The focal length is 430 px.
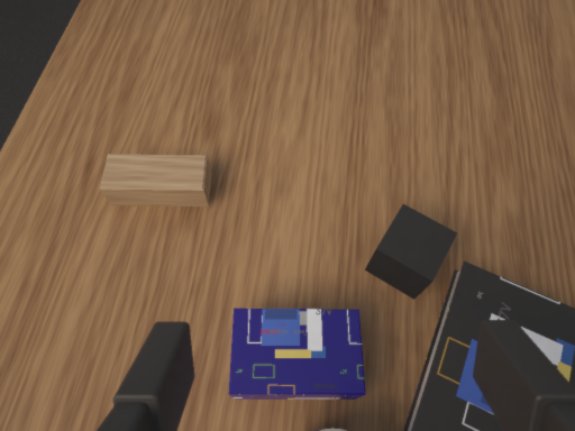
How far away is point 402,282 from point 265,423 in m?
0.117

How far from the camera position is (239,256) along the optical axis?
29.0 centimetres

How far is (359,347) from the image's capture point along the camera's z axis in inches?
9.13

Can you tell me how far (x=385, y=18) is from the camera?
0.402 meters

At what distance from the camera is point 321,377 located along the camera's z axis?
224 mm

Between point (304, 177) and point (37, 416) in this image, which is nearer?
point (37, 416)

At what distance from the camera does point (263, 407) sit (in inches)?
9.76

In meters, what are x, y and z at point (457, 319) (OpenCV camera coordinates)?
(0.102, 0.062, 0.258)

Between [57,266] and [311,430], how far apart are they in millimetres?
190

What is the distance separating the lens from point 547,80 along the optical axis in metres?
0.372

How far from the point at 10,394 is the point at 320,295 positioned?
0.622 ft

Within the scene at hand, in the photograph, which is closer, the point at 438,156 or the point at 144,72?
the point at 438,156

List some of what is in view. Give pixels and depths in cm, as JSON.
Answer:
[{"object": "cube", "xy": [411, 251], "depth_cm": 25.5}, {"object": "block", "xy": [156, 180], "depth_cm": 28.6}, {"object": "box", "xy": [297, 355], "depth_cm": 22.9}]

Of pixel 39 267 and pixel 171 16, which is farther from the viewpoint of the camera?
pixel 171 16

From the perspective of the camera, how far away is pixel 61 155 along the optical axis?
1.058ft

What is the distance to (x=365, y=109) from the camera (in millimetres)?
351

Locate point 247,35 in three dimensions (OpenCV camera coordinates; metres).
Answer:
(-0.036, -0.161, 0.386)

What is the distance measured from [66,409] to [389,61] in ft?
1.151
